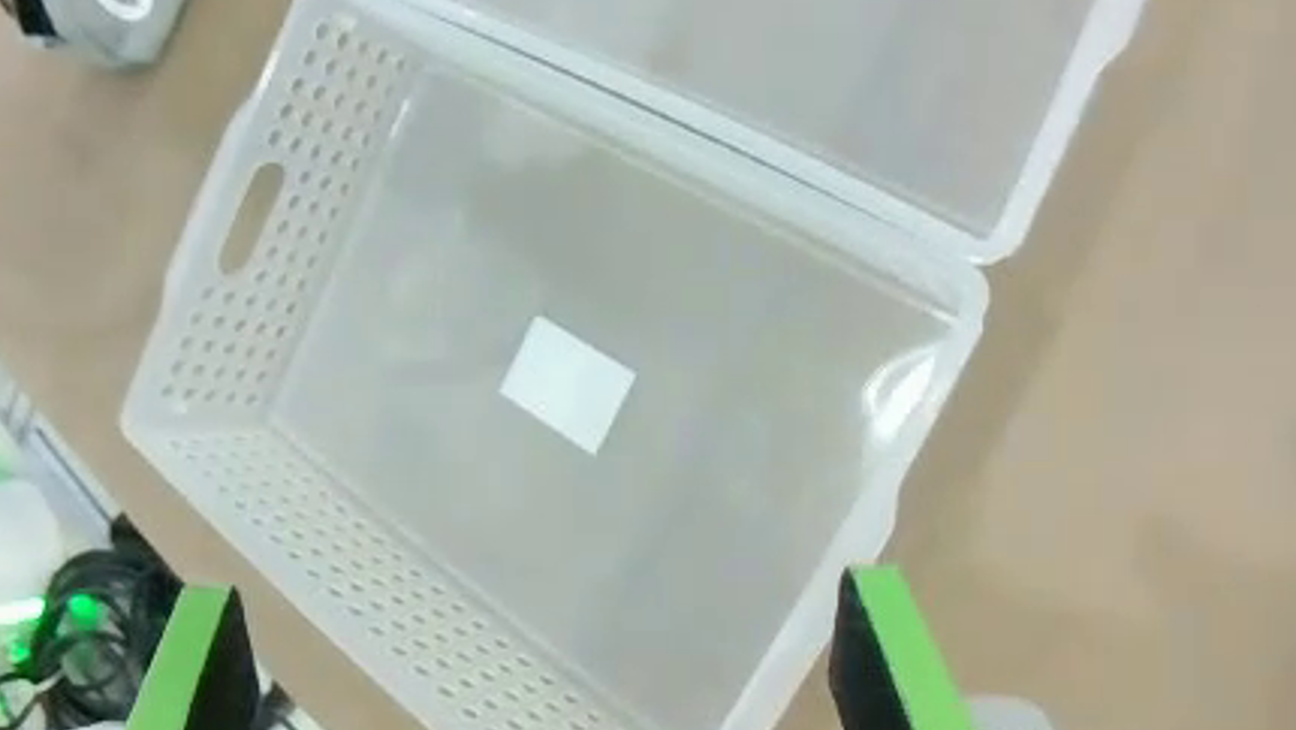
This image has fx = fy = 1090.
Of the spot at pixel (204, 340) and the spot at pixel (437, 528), the spot at pixel (204, 340) is higher.
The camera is three hundred sixty-five millimetres above the work surface.
